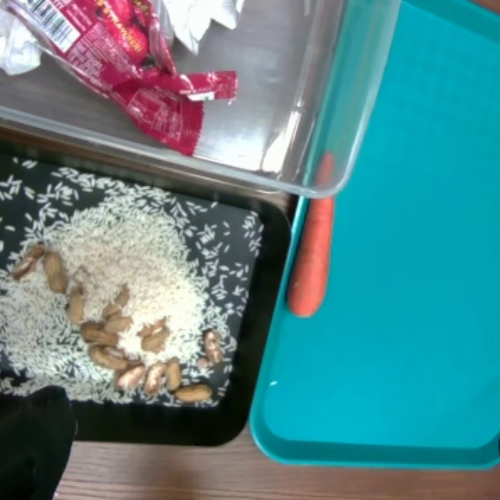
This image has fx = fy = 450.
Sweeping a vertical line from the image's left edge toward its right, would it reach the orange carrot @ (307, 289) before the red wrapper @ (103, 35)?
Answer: No.
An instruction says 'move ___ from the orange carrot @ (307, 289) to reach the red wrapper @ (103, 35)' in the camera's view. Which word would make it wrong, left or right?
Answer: Right.
